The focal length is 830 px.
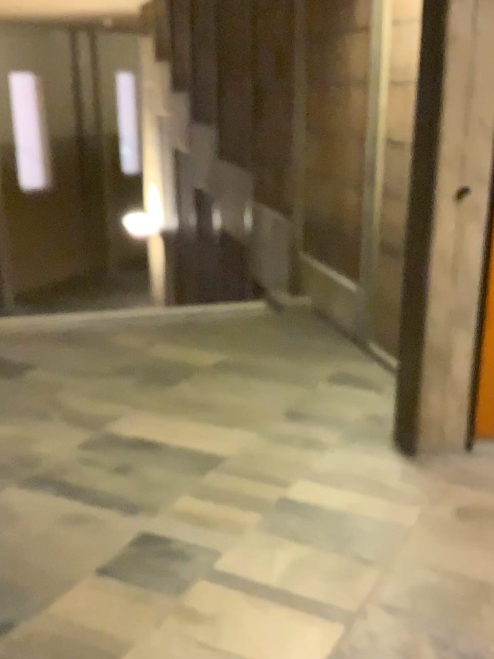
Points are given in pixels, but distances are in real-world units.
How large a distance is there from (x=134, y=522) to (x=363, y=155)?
241 cm

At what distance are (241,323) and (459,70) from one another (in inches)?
92.1

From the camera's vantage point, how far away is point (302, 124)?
4.82 meters

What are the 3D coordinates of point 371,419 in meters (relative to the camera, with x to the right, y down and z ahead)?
(0.52, 0.38, 3.50)

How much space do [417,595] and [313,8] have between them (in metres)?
3.35

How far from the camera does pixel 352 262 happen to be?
450 centimetres

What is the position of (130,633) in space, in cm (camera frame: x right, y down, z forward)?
(-30, 79, 213)

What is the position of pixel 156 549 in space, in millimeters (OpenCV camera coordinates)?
(-276, 675, 2521)

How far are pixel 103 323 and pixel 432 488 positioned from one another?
258cm

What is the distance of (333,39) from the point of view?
443 centimetres

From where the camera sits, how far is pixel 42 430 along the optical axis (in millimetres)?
3405

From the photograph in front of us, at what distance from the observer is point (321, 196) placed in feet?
15.5

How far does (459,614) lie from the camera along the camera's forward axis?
222cm

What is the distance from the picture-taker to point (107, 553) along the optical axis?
250cm

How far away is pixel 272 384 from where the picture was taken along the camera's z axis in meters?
3.90

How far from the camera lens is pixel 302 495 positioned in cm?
286

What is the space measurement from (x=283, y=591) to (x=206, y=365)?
1.97 meters
